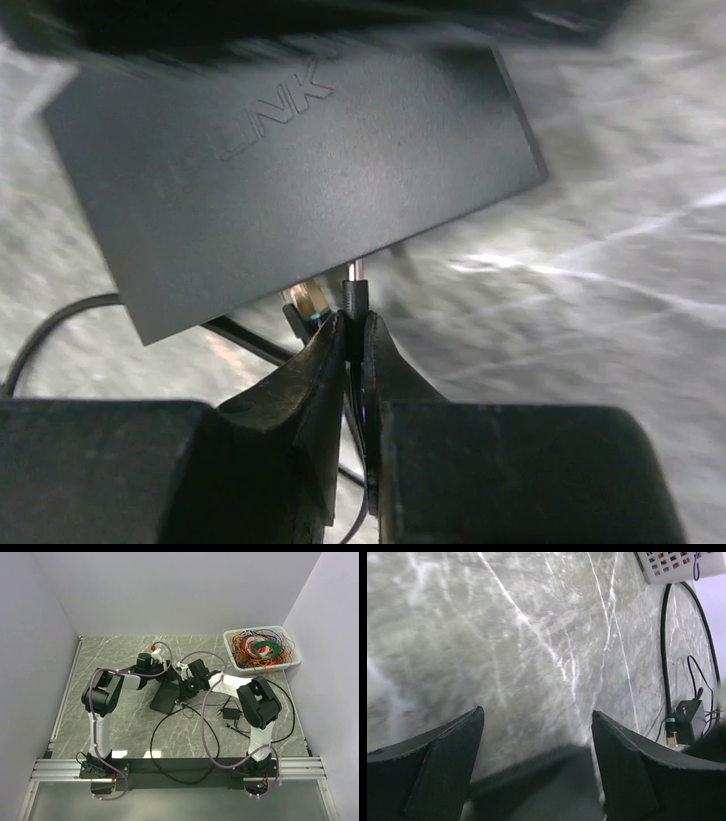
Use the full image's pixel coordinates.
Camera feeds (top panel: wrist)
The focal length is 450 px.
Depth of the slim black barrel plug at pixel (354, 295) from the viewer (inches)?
5.5 inches.
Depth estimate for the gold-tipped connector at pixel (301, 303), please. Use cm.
16.5 centimeters.
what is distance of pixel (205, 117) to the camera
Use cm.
14.0 centimeters.
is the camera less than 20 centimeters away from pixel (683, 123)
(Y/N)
Y.
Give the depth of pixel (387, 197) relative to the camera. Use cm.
12.2 centimeters.
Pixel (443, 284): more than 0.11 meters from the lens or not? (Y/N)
Y.
